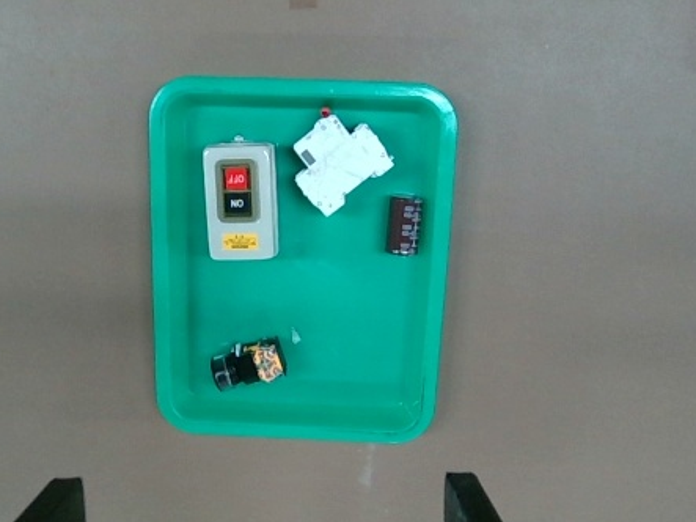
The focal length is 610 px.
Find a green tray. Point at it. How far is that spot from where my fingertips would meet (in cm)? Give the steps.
Where the fingertips would meet: at (268, 487), depth ≈ 16.4 cm
Green tray: at (362, 305), depth ≈ 58.1 cm
Ahead = object depth - fingertip depth = 58.1 - 16.4 = 41.7 cm
Right of the fingertips ≈ 6.3 cm
Down from the fingertips ≈ -1.6 cm
Total distance = √(ahead² + right² + down²) = √(41.7² + 6.3² + (-1.6)²) = 42.2 cm
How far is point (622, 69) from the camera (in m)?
0.53
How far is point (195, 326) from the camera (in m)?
0.59
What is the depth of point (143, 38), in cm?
53.7
